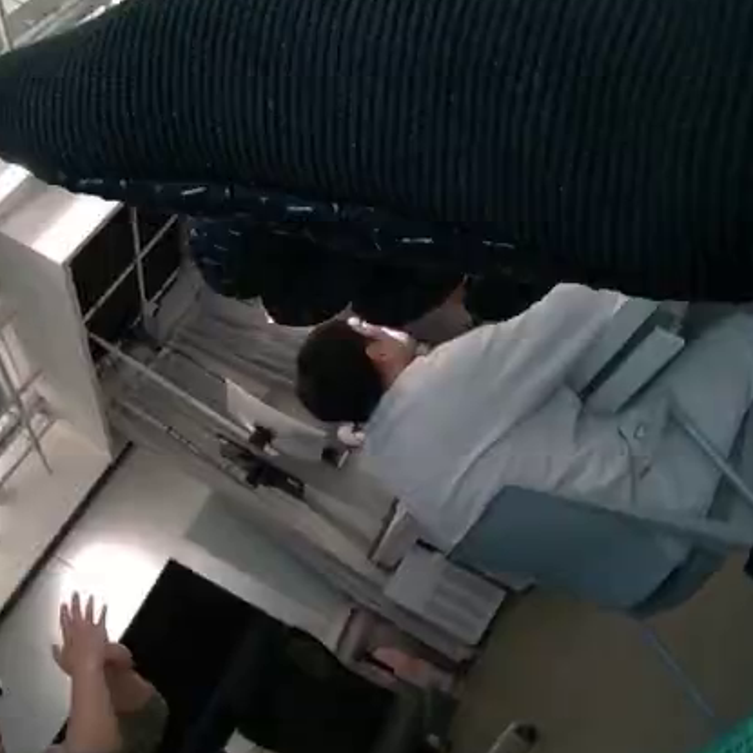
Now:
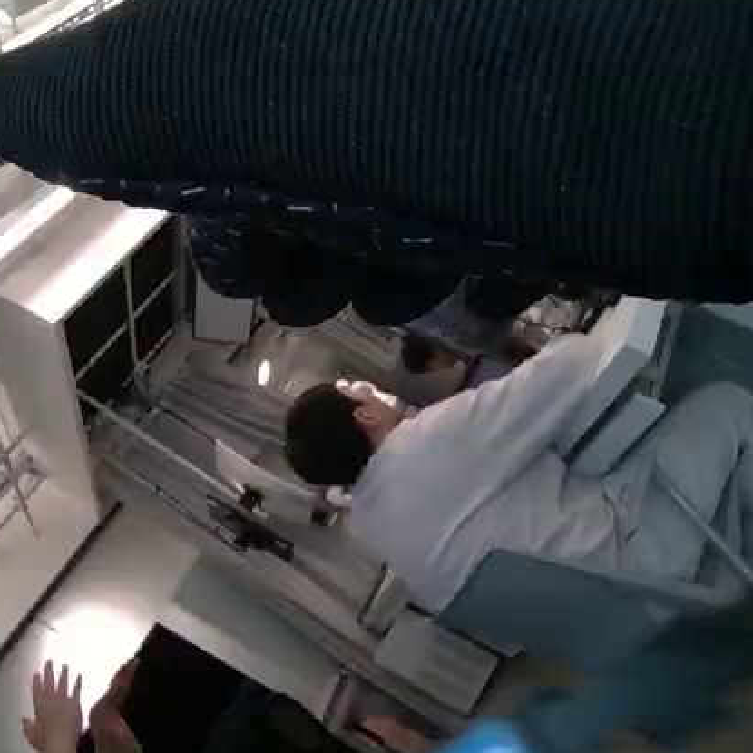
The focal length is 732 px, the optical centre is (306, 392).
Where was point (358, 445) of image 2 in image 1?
[371, 381]
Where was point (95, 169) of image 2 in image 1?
on the gripper
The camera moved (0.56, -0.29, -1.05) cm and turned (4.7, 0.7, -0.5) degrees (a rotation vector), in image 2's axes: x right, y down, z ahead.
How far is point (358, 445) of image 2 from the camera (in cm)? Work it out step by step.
Match in image 1: (371, 381)
Lens distortion: small
With the camera's turn undone = (371, 381) rotated by (-4.7, -0.7, 0.5) degrees = (362, 442)
Disparity in x = 362 - 358 = 4 px, too small to triangulate
Depth by eye ≈ 123.8 cm
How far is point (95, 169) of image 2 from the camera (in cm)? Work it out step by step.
Match in image 1: it moves with the camera, so can't triangulate
Depth by eye ≈ 8.1 cm
